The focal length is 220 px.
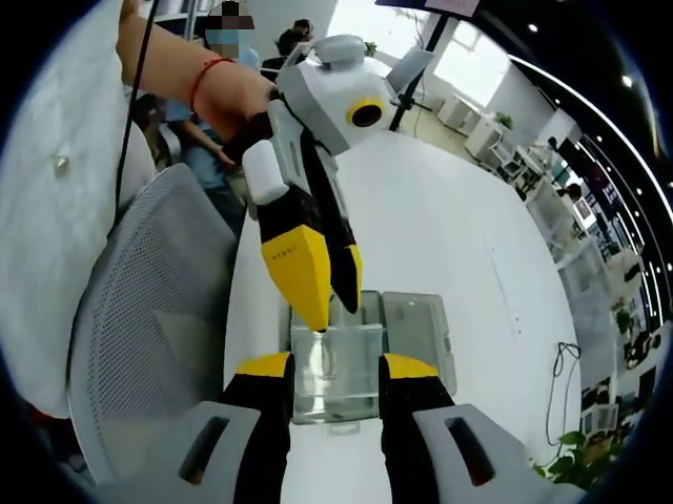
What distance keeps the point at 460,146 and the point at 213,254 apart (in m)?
4.071

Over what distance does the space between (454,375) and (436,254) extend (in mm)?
238

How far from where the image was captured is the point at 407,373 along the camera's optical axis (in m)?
0.082

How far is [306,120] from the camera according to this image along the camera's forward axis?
0.124 metres

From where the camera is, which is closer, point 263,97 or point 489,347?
point 263,97

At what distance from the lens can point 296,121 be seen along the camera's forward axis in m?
0.121

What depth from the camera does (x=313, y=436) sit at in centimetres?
20.2

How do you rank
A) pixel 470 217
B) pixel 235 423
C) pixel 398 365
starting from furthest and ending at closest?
pixel 470 217
pixel 398 365
pixel 235 423

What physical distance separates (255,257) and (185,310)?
0.127 m

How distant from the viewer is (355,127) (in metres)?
0.139

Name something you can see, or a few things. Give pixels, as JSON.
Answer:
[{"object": "clear pane", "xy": [337, 394]}, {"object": "grey mesh chair", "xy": [148, 316]}]

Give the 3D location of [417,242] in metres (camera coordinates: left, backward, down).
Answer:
(-0.158, -0.416, -0.029)

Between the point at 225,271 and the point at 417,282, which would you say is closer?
the point at 225,271

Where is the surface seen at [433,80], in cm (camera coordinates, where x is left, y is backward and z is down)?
(-201.0, -322.1, -369.6)

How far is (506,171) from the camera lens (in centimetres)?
246.1

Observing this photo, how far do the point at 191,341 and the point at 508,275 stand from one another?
2.226ft

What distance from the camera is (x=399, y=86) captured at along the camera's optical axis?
62.9 centimetres

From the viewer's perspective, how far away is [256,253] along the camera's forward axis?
31.1cm
